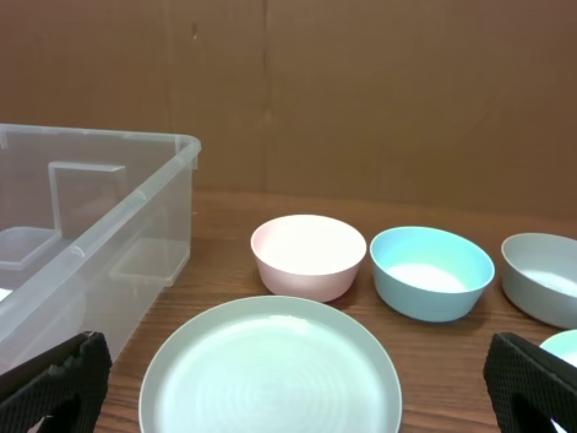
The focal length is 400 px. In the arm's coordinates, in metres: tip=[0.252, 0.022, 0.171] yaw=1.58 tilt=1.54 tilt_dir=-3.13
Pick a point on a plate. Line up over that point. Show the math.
Plate: pixel (272, 364)
Going straight down, the gripper lands: below the picture
Error right in the picture ~ -0.010 m
Error up in the picture ~ 0.166 m
Picture right, in the arm's axes = (cos(yaw), sin(yaw)) = (cos(1.58), sin(1.58)) = (-0.009, 1.000)
Picture up, in the arm's axes = (-sin(yaw), cos(yaw)) = (-1.000, -0.009)
Move = error right * picture right + error up * picture up = -0.010 * (-0.009, 1.000) + 0.166 * (-1.000, -0.009) = (-0.166, -0.011) m
Target = tip + move = (0.252, 0.022) + (-0.166, -0.011) = (0.086, 0.011) m
Length of the move = sqrt((-0.166)**2 + (-0.011)**2) = 0.166 m
Lined up already (within 0.02 m)? 0.166 >= 0.02, so no
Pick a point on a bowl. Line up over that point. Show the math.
Bowl: pixel (433, 266)
Going straight down, the gripper lands: below the picture
Error right in the picture ~ 0.163 m
Error up in the picture ~ 0.304 m
Picture right, in the arm's axes = (cos(yaw), sin(yaw)) = (cos(1.58), sin(1.58)) = (-0.009, 1.000)
Picture up, in the arm's axes = (-sin(yaw), cos(yaw)) = (-1.000, -0.009)
Move = error right * picture right + error up * picture up = 0.163 * (-0.009, 1.000) + 0.304 * (-1.000, -0.009) = (-0.305, 0.160) m
Target = tip + move = (0.252, 0.022) + (-0.305, 0.160) = (-0.053, 0.182) m
Length of the move = sqrt((-0.305)**2 + 0.160**2) = 0.344 m
Lined up already (within 0.02 m)? 0.344 >= 0.02, so no
